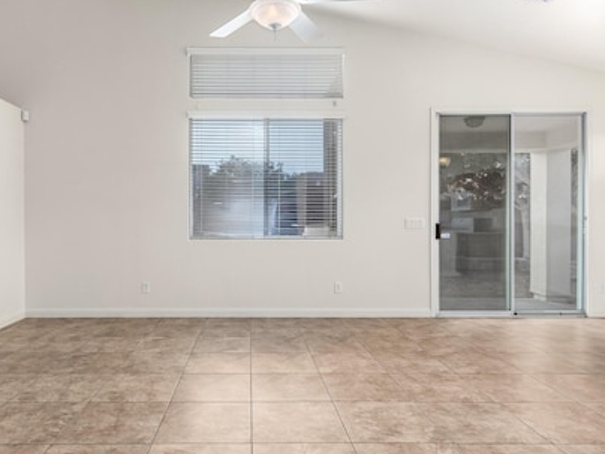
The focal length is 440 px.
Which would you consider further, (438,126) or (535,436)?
(438,126)

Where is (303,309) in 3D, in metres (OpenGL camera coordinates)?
(-0.02, -1.01, -5.49)

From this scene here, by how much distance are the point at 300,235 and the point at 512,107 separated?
120 inches

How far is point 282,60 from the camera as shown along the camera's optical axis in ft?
17.8

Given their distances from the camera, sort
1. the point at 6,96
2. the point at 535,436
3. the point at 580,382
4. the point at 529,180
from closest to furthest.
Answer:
the point at 535,436 → the point at 580,382 → the point at 6,96 → the point at 529,180

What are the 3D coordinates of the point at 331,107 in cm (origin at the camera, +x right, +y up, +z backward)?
(33, 148, -548)

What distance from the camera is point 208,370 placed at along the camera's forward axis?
3.49m

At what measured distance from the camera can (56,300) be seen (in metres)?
5.08

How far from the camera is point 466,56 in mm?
5664

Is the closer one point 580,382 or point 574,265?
point 580,382

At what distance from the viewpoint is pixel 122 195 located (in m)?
5.18

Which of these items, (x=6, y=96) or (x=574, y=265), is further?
(x=574, y=265)

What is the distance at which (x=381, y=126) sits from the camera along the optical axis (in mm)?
5571

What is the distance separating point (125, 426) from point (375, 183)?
4010mm

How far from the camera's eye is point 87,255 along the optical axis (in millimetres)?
5132

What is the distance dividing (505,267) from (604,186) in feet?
4.97

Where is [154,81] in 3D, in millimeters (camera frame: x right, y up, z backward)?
(-1832, 1795, -5198)

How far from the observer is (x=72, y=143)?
509 cm

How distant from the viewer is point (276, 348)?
165 inches

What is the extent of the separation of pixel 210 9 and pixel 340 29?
1620 millimetres

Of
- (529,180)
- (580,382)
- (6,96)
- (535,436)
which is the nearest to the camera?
(535,436)

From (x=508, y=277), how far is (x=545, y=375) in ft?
7.50

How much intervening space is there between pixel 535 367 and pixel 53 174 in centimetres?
537
